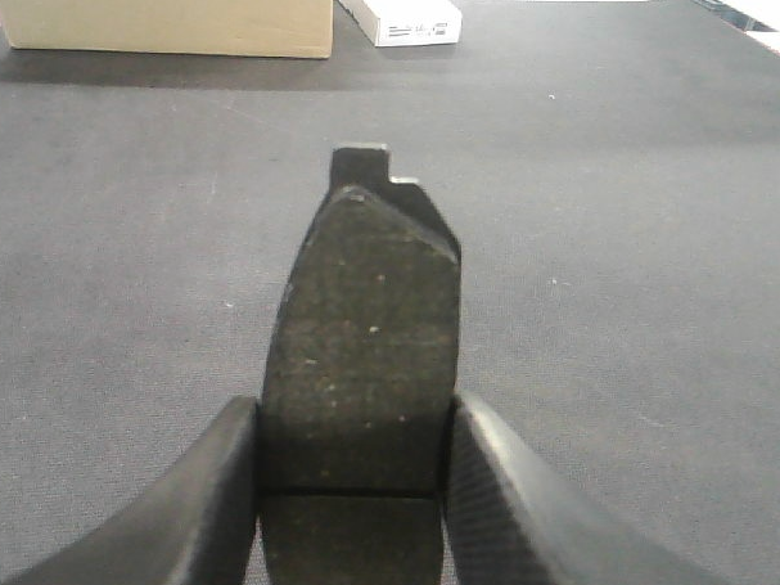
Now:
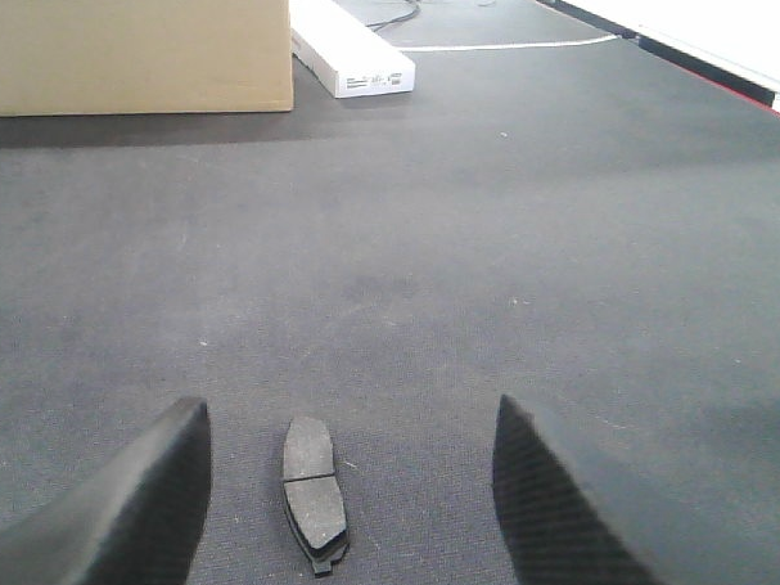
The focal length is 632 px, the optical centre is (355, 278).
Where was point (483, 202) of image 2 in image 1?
[526, 170]
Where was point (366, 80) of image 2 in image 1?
[410, 29]
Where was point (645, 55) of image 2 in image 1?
[707, 17]
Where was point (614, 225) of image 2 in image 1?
[665, 204]
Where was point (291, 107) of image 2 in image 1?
[328, 54]
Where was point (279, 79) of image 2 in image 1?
[318, 23]
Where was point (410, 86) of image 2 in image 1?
[455, 38]
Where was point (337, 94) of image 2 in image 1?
[377, 42]
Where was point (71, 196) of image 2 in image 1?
[99, 138]
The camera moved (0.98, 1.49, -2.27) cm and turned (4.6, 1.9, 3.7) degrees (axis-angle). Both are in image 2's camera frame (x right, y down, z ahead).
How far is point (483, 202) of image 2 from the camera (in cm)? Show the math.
Same point in image 1: (526, 170)
Lens distortion: small
Corrected for the turn = (526, 170) rotated by (-4.6, -1.9, -3.7) degrees = (496, 212)
Disparity in x = 496 - 483 = 13 px
Pixels from centre = 496 - 355 = 141 px
Depth = (focal length * move right - pixels from centre * move ahead) / disparity = (632 * 0.98 - 141 * (-2.27)) / 13 = (619.36 - (-320.07)) / 13 = 939.43 / 13 = 72.3 cm
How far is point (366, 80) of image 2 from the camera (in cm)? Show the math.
Same point in image 1: (410, 29)
Lens distortion: small
Corrected for the turn = (410, 29) rotated by (-4.6, -1.9, -3.7) degrees = (374, 84)
Disparity in x = 374 - 366 = 8 px, too small to triangulate
Estimated depth ~ 101.5 cm
